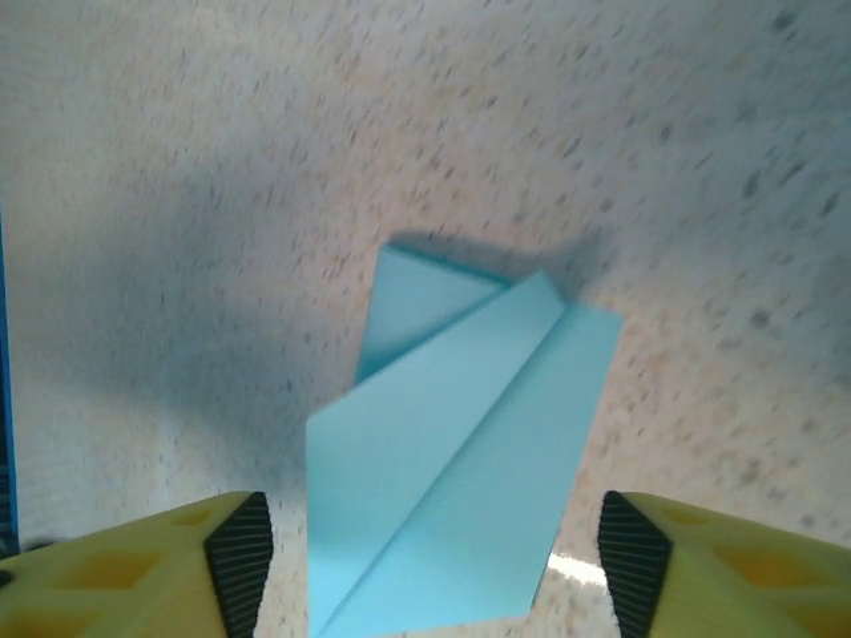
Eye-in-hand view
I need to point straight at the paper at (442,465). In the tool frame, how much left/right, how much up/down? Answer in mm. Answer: Right by 3 millimetres, then down by 51 millimetres.
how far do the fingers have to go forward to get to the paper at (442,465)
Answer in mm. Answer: Approximately 71 millimetres.
